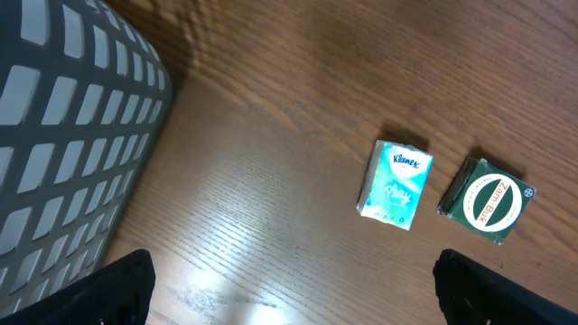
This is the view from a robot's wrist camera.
> Should the TCP slide left or right to align with the grey slatted basket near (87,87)? Reply in plain English.
Left.
> Would the gripper have to move left or right to meet the teal tissue packet? Reply in plain English.
Right, that's it.
> Report the distance the grey slatted basket lies ahead of the fingertips along the gripper's heading. Report lengths in inches. Round it. Reply in plain English.
The grey slatted basket is 3 inches ahead.
> how far do I still have to push forward to be even with the teal tissue packet
Report lengths in inches. Round it. Reply in plain English.
7 inches.
